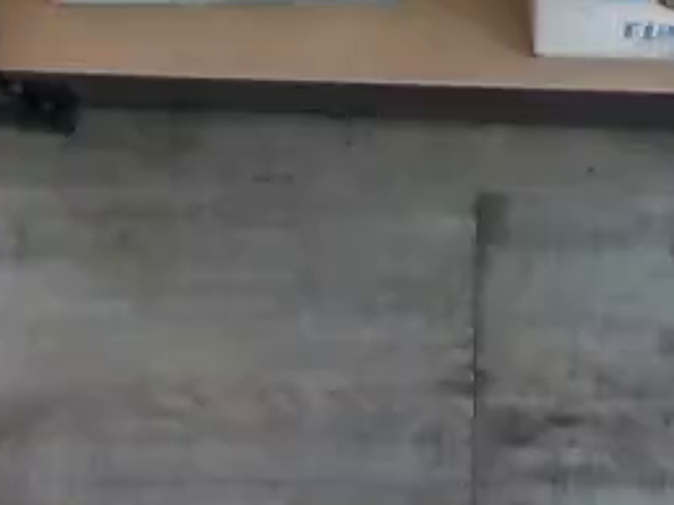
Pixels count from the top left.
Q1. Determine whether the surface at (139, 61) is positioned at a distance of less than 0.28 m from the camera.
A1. no

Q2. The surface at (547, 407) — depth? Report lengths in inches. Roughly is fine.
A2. 25 in

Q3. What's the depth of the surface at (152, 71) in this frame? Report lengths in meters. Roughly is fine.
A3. 0.58 m

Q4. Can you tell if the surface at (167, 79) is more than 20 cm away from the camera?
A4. yes

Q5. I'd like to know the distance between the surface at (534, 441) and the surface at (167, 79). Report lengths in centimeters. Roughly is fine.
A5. 20 cm

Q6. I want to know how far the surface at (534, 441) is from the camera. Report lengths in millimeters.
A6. 626 mm

